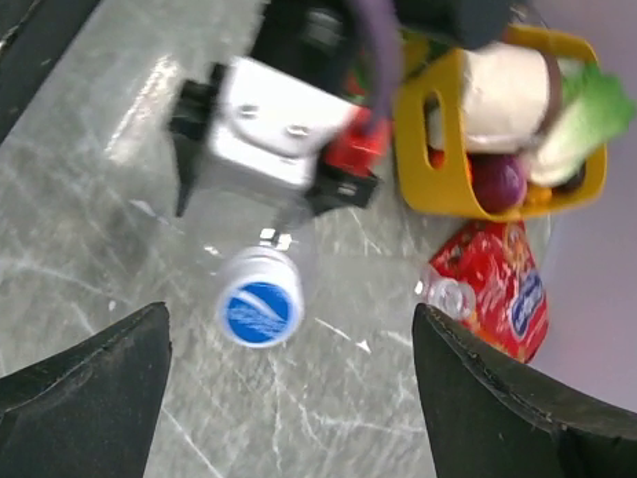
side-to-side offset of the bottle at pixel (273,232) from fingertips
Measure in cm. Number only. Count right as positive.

-1.1

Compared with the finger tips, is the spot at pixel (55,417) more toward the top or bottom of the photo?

bottom

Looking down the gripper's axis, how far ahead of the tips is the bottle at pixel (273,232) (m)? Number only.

0.077

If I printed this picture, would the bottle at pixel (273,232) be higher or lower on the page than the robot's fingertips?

higher

